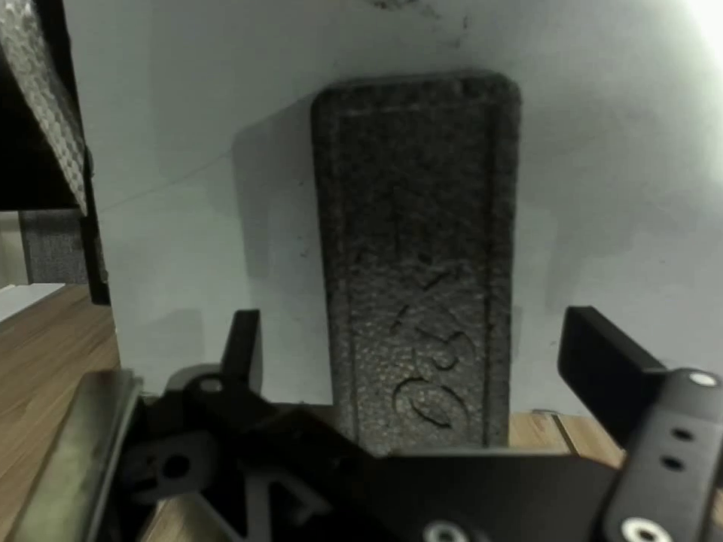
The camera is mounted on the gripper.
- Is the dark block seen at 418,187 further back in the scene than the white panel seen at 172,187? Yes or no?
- no
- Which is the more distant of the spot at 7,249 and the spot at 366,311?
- The spot at 7,249 is the farther one.
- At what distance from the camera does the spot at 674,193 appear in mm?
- Looks like 165 millimetres.
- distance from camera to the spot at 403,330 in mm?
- Approximately 157 millimetres.
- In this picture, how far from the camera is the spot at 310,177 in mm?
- Somewhere near 170 millimetres.
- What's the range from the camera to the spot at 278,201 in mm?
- Close to 173 millimetres.
